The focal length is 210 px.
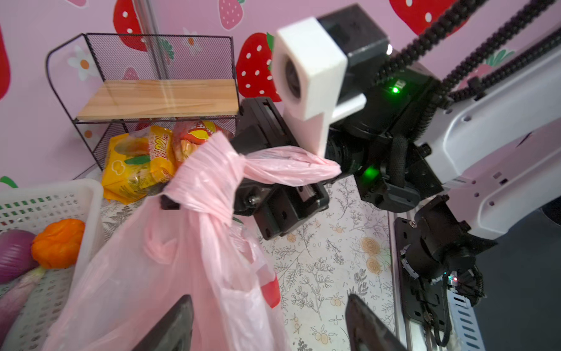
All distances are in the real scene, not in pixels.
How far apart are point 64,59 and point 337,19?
613mm

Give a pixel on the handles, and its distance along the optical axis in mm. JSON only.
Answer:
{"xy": [206, 189], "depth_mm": 111}

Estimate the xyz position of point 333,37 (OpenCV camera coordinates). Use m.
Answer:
(0.022, -0.054, 0.092)

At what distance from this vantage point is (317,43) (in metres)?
0.091

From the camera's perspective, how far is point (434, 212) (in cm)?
32.2

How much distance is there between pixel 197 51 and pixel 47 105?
363 mm

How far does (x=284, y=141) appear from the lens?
15.6 cm

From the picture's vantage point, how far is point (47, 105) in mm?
420

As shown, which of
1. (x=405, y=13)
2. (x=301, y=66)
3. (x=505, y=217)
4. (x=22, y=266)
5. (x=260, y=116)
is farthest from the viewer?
(x=405, y=13)

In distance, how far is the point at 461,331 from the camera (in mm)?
342

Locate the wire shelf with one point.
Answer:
(157, 97)

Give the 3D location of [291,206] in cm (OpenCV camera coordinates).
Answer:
(0.8, 2.3, 16.0)

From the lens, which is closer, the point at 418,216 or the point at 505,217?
the point at 505,217

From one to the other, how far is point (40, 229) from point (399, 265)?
0.649 meters

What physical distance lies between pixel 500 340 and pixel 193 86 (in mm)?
706

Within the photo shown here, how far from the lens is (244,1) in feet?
1.636

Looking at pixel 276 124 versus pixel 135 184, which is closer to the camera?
pixel 276 124

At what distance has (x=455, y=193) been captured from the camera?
30.0 cm

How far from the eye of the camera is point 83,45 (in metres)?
0.463
